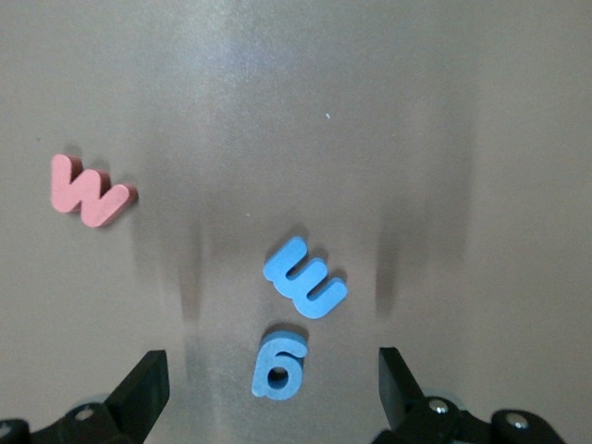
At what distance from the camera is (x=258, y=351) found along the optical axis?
6.75 inches

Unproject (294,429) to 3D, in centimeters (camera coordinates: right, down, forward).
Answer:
(-0.2, 10.7, 18.4)

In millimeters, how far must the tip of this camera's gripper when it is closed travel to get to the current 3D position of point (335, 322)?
33

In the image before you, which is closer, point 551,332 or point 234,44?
point 234,44

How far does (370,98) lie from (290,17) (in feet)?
0.162

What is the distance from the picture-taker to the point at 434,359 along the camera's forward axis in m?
0.180

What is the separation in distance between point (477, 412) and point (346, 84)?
178 millimetres

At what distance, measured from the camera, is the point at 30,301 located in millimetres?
170

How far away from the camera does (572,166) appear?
167 millimetres

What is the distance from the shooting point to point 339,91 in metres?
0.160

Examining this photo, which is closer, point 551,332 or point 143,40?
point 143,40

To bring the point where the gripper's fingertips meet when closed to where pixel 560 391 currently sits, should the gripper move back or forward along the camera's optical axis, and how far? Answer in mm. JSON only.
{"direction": "forward", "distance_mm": 21}

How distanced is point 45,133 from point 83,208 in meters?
0.039

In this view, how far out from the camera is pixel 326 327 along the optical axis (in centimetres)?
17.6

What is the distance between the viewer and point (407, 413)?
0.112 m

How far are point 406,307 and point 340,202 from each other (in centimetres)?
6.2

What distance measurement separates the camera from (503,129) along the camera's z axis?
0.537 ft

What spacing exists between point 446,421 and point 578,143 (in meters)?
0.145

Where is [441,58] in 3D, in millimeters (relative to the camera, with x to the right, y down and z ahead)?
(64, -74, 159)

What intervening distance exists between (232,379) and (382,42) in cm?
17.5

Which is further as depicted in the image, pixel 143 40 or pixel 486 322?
pixel 486 322

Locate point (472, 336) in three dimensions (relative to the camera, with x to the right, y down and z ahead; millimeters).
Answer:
(87, 57, 178)

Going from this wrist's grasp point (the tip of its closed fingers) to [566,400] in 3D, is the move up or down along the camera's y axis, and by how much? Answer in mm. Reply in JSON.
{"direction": "down", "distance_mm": 33}

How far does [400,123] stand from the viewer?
162mm

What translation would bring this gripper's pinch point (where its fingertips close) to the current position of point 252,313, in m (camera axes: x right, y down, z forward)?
(-0.012, -0.016, 0.010)
